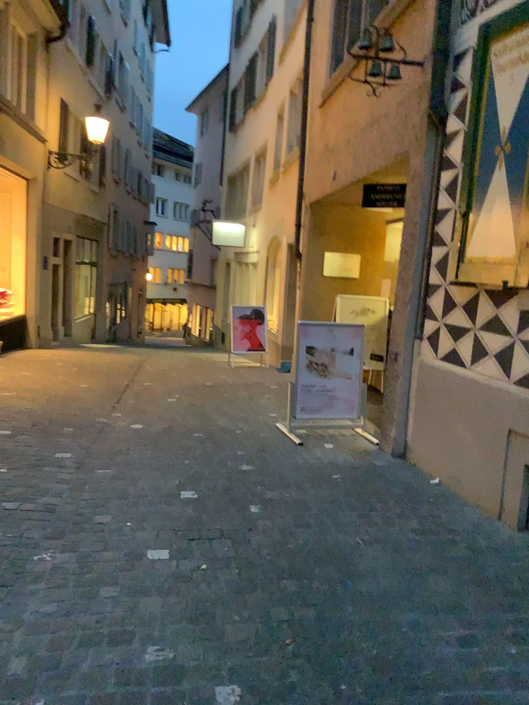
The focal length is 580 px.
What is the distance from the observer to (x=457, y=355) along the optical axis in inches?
155

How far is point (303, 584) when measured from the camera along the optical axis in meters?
2.55

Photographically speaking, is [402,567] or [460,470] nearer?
[402,567]

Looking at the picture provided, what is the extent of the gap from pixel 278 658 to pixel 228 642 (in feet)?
0.63

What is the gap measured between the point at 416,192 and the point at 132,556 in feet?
10.7

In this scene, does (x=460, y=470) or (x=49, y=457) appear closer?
(x=460, y=470)

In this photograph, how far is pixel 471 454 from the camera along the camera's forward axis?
146 inches

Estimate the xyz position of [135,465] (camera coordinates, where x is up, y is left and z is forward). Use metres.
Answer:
(-0.84, 0.90, 4.07)

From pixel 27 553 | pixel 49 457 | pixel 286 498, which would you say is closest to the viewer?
pixel 27 553

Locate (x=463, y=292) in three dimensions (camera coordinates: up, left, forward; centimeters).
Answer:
(35, -133, 388)

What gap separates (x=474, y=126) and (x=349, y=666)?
324 centimetres

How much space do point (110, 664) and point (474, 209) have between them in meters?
3.24

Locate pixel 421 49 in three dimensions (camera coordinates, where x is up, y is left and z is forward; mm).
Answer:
(2273, -1217, 4496)

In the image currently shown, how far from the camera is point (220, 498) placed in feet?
11.6

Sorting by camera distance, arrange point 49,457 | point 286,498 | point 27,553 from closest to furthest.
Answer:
point 27,553 → point 286,498 → point 49,457

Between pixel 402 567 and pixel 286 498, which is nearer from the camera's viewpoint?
pixel 402 567

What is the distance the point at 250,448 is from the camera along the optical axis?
4719mm

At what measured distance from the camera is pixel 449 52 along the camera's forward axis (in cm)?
414

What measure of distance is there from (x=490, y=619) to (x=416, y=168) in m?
3.21

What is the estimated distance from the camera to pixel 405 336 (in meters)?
4.57

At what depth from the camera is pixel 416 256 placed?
4.38 m

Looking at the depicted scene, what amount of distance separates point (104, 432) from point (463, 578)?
3.12 metres

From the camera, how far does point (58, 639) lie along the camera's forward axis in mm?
2100
